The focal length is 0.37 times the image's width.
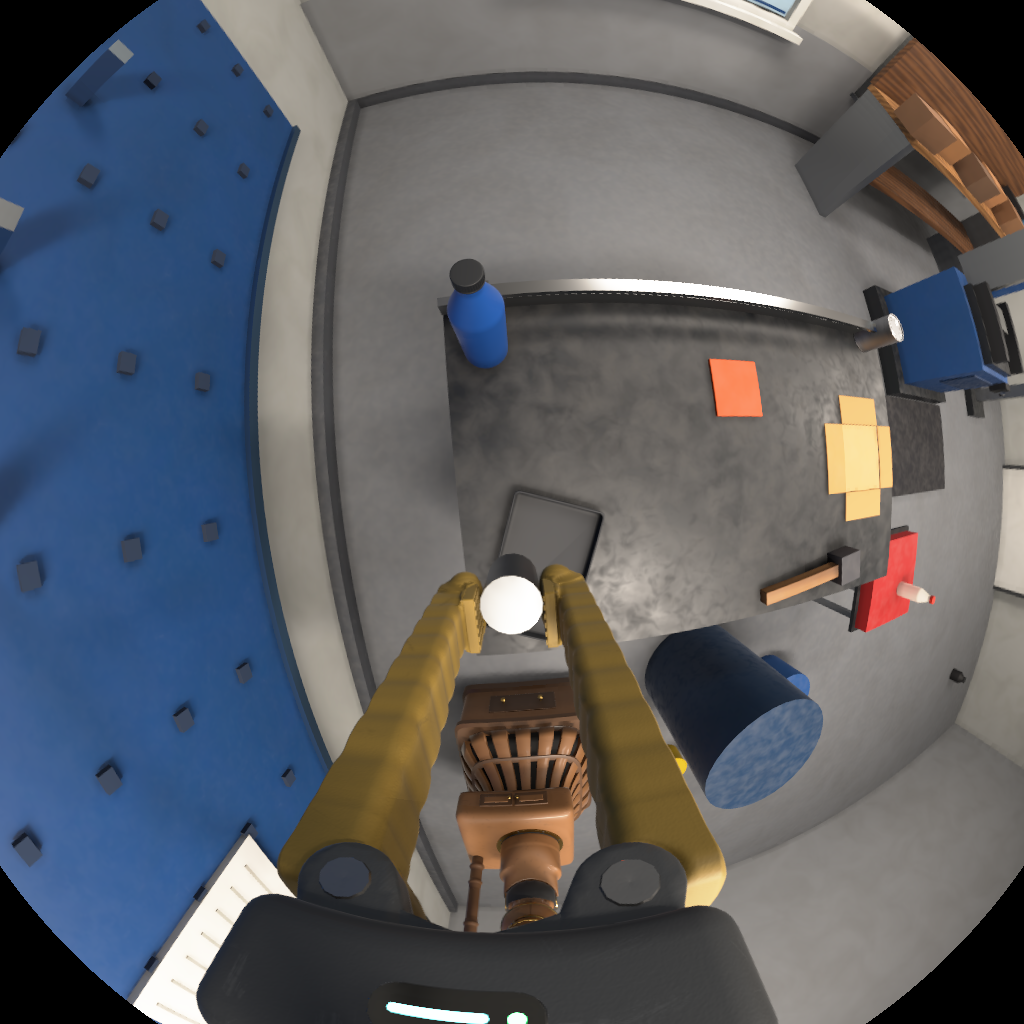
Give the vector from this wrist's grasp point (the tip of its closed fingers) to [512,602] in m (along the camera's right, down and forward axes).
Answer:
(0.000, -0.004, -0.017)

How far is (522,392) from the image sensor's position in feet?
1.816

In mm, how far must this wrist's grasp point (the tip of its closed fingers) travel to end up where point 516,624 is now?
18

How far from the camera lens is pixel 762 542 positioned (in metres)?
0.571

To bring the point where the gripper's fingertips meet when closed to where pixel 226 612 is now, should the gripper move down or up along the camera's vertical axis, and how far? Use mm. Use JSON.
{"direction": "down", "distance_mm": 188}

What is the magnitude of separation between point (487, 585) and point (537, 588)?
0.029 metres

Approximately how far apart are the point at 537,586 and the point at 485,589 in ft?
0.101

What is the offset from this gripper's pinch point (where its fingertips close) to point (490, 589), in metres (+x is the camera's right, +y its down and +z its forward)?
(-0.012, -0.012, -0.018)

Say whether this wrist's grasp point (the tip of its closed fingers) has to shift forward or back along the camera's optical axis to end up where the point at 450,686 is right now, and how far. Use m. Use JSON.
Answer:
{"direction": "back", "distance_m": 0.084}

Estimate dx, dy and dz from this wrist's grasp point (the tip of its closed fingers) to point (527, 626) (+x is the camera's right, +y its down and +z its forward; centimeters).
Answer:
(0.9, 1.1, -1.6)

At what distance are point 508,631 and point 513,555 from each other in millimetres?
63

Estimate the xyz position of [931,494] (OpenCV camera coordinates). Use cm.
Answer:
(290.3, -12.1, 141.1)

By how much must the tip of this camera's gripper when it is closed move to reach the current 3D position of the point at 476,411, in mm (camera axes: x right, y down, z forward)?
(-54, -209, 331)

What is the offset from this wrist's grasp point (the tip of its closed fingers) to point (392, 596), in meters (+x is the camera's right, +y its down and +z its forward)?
(-0.507, 0.302, 1.283)

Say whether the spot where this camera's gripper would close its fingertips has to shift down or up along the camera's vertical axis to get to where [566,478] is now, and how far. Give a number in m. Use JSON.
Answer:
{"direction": "up", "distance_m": 0.107}

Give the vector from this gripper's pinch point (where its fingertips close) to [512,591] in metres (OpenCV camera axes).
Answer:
(0.000, -0.011, -0.018)

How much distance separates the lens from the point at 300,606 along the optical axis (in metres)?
1.165

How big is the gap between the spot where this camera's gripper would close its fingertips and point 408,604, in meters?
1.398

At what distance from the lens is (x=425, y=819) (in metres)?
1.657

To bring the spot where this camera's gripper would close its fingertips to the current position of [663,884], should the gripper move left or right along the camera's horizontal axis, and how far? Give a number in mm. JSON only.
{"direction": "right", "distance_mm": 22}
